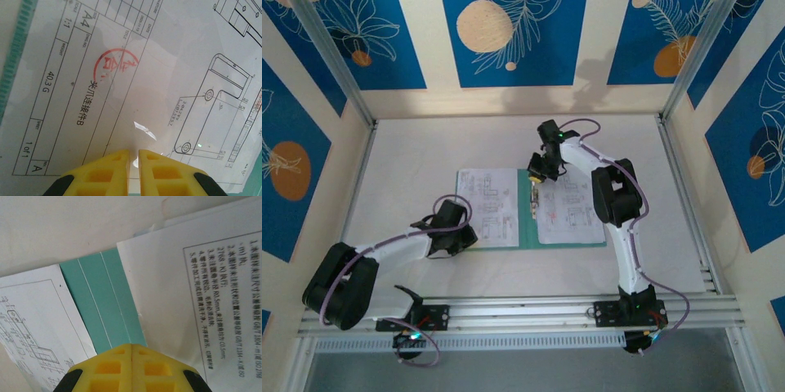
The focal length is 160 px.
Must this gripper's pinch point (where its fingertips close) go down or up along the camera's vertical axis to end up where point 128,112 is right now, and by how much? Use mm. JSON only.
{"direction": "up", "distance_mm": 27}

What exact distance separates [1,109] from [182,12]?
9.3 cm

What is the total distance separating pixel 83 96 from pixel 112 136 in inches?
1.06

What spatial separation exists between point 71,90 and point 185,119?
7.2 centimetres

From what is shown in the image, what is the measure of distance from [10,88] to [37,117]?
0.015 m

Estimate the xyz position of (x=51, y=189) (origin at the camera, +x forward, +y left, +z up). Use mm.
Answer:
(55, 28, -32)

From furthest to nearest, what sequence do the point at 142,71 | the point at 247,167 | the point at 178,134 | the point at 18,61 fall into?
the point at 247,167
the point at 178,134
the point at 142,71
the point at 18,61

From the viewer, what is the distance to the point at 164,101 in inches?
3.64

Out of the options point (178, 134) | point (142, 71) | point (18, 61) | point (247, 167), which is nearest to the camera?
point (18, 61)

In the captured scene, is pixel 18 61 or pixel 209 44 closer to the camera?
pixel 18 61

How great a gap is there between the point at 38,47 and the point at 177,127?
8.5cm

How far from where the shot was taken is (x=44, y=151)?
0.071 m

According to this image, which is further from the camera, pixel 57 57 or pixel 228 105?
pixel 228 105

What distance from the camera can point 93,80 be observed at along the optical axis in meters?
0.073

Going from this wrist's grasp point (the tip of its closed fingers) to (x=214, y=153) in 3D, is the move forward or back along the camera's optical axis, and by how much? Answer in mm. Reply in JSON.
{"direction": "forward", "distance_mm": 33}

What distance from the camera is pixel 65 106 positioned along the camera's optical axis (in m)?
0.071

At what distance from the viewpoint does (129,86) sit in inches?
3.19

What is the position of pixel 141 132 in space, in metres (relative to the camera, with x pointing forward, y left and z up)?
(0.091, -0.006, -0.020)

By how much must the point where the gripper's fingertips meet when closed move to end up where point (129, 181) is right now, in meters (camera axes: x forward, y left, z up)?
(0.003, 0.002, -0.016)

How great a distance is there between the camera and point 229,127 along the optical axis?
12.6cm

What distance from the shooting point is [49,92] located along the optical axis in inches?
2.61

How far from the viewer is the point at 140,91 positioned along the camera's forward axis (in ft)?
0.276

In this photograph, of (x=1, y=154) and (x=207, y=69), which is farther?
(x=207, y=69)

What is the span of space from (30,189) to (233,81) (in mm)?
137

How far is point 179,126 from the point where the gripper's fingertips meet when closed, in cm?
3.5

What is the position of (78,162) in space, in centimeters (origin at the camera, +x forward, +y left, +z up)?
(8.0, 2.6, -3.2)

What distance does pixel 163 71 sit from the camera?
87 mm
